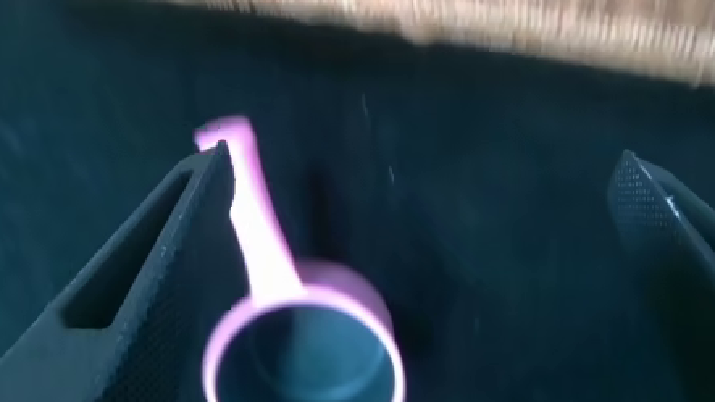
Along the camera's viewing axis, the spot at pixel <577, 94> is 25.6 centimetres out.
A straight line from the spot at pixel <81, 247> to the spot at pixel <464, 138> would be 20.7 centimetres long.
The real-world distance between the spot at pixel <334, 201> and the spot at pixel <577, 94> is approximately 13.3 centimetres.
